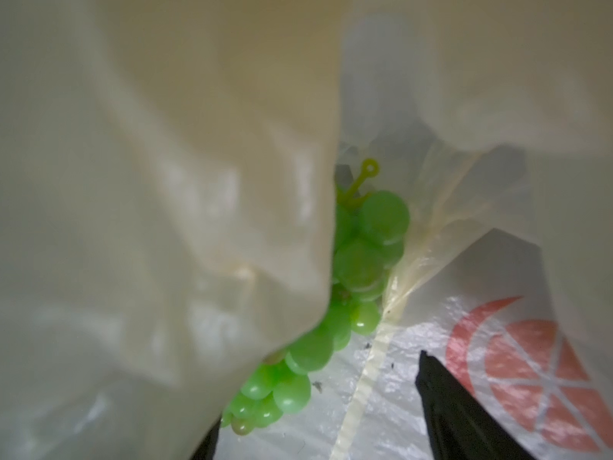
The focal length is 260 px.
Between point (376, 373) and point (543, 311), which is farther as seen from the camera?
point (376, 373)

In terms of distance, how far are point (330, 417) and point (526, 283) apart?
0.419ft

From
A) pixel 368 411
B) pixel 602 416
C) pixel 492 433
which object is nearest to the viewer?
pixel 492 433

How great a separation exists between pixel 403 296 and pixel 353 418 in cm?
7.7

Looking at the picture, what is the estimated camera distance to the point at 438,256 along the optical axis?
0.127 metres

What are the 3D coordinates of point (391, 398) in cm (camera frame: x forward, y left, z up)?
(14.1, -4.7, -8.6)

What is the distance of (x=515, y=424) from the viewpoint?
0.374 ft

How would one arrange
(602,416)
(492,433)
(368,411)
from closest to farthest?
1. (492,433)
2. (602,416)
3. (368,411)

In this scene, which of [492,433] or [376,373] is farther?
[376,373]

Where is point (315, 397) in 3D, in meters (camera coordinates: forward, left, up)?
(0.163, -0.006, -0.098)

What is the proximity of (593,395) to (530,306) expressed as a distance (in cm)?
3.8

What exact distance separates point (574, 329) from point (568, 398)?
0.028 metres

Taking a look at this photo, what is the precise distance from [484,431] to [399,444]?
0.104 meters

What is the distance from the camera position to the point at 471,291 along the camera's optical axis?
121mm

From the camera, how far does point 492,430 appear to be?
0.060 meters

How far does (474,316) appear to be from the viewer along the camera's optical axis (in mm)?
121

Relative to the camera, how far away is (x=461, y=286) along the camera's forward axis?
12.3cm

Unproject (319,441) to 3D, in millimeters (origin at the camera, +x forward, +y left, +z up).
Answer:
(163, -9, -123)

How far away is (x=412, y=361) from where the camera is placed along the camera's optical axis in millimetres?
135

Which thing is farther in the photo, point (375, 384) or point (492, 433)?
point (375, 384)

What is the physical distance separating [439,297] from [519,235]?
4.4 centimetres

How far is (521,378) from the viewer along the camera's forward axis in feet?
0.369

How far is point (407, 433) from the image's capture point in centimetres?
13.8
